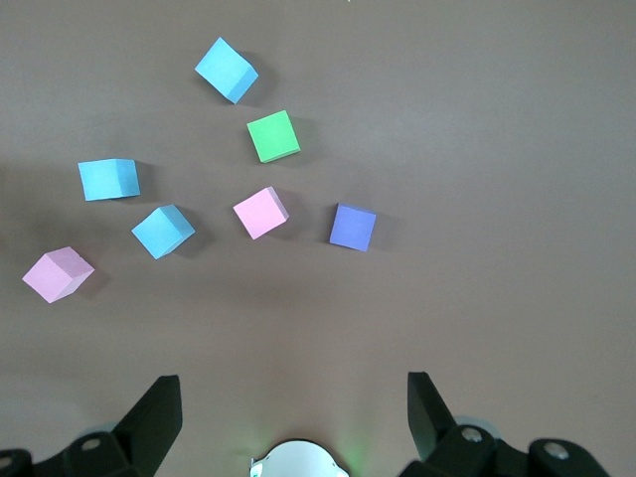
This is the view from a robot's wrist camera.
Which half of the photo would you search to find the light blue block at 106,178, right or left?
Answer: left
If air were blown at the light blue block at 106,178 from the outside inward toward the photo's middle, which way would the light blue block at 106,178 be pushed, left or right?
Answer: right
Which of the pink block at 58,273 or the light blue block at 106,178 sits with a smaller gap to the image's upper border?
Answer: the light blue block
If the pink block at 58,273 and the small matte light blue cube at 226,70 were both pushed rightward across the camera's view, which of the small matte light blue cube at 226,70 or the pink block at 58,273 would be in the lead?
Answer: the small matte light blue cube
